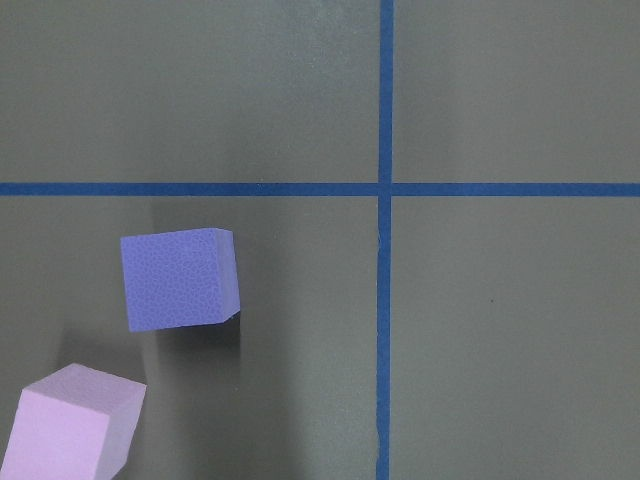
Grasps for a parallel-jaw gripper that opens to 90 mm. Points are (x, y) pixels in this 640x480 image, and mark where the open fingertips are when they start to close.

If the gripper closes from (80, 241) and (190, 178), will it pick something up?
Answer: No

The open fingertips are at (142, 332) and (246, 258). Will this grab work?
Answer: Yes

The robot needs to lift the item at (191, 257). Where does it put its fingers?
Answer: [[161, 336], [206, 216]]

